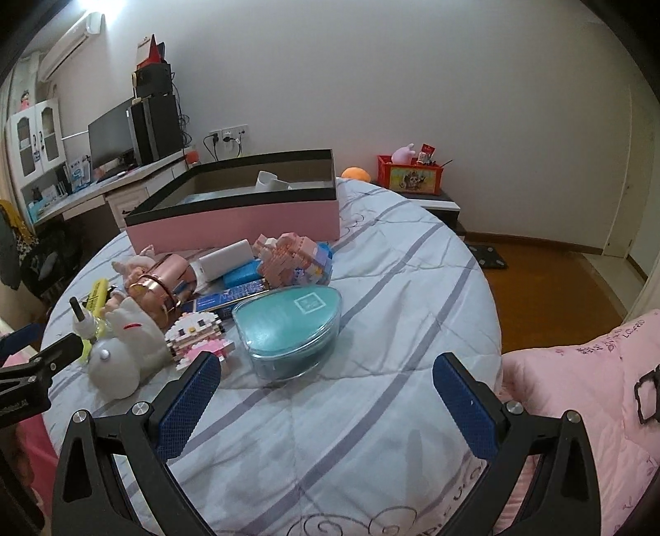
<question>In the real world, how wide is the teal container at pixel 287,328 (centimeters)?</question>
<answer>about 5.9 centimeters</answer>
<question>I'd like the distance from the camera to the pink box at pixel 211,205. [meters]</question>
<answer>about 0.248 meters</answer>
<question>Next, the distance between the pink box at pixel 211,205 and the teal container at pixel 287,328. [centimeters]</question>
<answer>about 18.2 centimeters</answer>
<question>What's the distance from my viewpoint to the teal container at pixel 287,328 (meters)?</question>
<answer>about 0.143 meters</answer>
